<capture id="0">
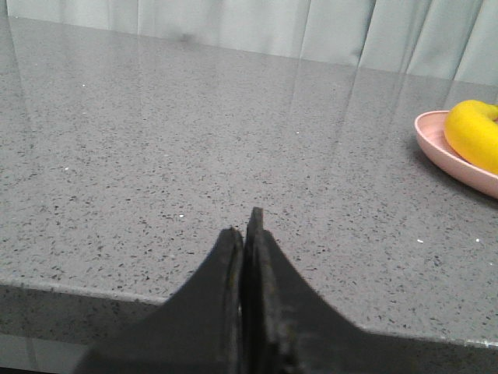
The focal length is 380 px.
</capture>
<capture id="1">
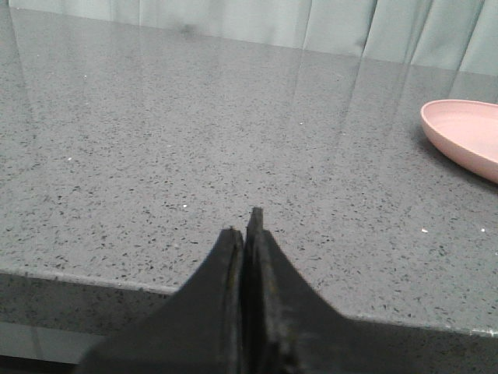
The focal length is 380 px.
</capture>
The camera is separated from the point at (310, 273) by 21 cm.
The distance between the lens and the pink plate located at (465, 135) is 41 cm.
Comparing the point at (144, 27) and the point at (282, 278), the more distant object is the point at (144, 27).
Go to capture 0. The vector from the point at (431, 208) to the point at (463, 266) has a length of 7 cm.
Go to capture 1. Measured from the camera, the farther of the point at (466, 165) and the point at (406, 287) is the point at (466, 165).
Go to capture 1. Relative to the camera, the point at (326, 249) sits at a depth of 22 cm.
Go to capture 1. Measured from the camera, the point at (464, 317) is 19 cm away.
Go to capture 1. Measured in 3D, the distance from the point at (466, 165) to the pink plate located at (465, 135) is 10 cm.
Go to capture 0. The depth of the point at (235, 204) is 27 cm.
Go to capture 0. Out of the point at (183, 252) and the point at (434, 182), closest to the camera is the point at (183, 252).
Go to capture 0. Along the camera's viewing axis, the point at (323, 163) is 34 cm out.
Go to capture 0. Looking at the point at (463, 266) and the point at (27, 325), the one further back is the point at (463, 266).
